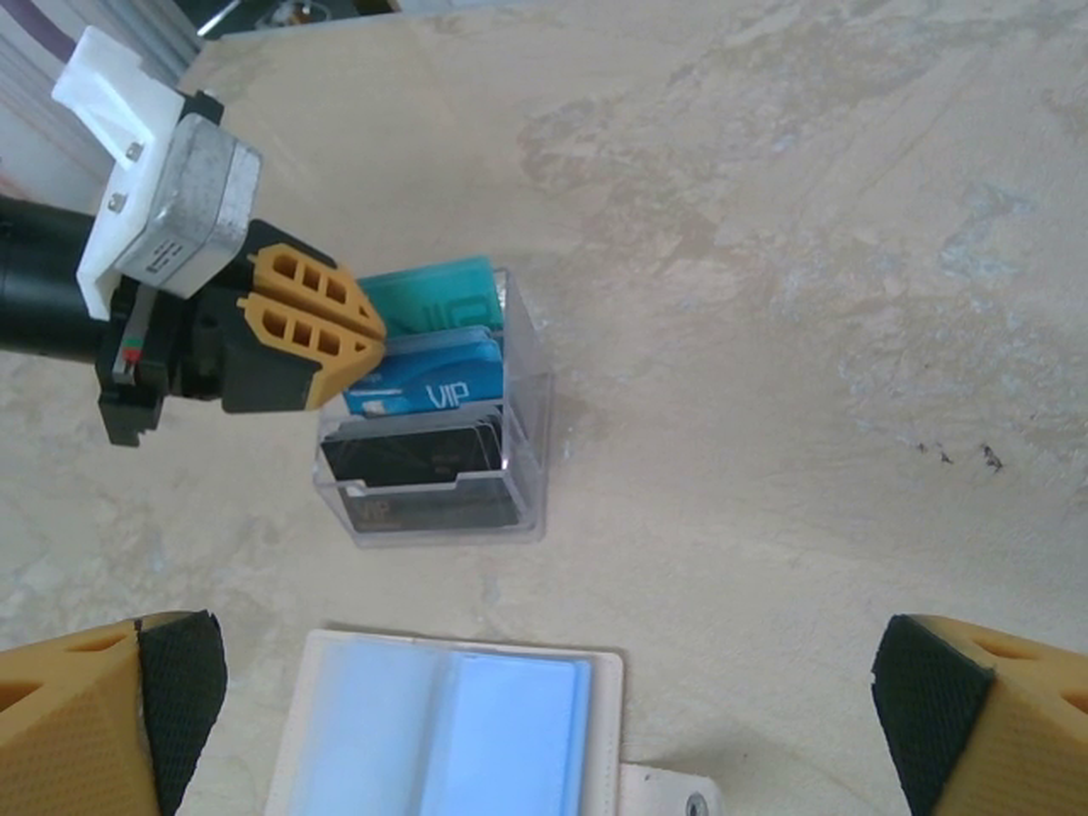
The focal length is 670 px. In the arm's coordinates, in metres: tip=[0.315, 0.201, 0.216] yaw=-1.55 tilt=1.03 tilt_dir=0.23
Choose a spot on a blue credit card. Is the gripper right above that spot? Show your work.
Blue credit card: pixel (444, 369)
Going straight down, the gripper lands at: (718, 741)
Error right in the image ~ -0.102 m
Error up in the image ~ 0.157 m
Image right, in the arm's axes = (cos(yaw), sin(yaw)) = (cos(-1.55), sin(-1.55)) = (0.021, -1.000)
Image up, in the arm's axes = (-sin(yaw), cos(yaw)) = (1.000, 0.021)
Move = error right * image right + error up * image up = -0.102 * (0.021, -1.000) + 0.157 * (1.000, 0.021) = (0.155, 0.105) m
Target = tip + move = (0.315, 0.201) + (0.155, 0.105) = (0.470, 0.306) m
Distance to move = sqrt(0.155**2 + 0.105**2) = 0.187 m
Lined up (within 0.02 m)? 0.187 >= 0.02, so no
